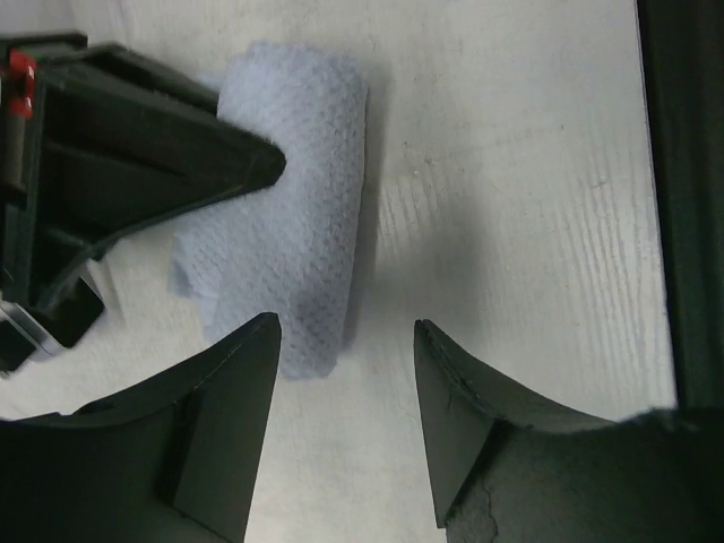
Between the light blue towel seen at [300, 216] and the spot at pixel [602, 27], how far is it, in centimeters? 12.8 cm.
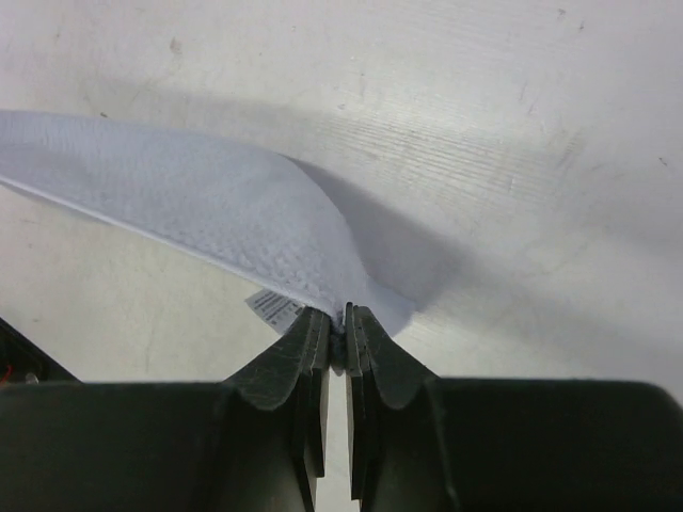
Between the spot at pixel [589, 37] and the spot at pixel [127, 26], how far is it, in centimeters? 44.3 cm.
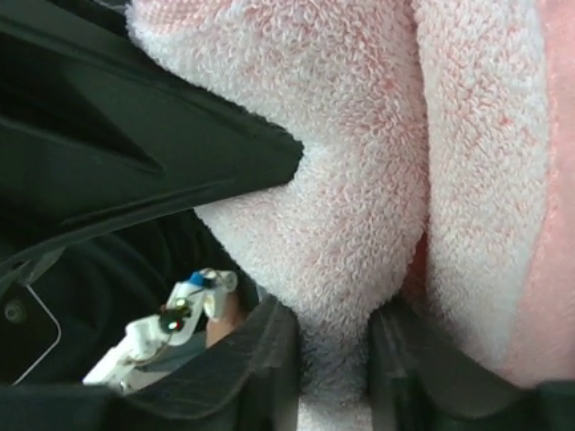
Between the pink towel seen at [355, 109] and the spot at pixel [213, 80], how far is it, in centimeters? 3.0 cm.
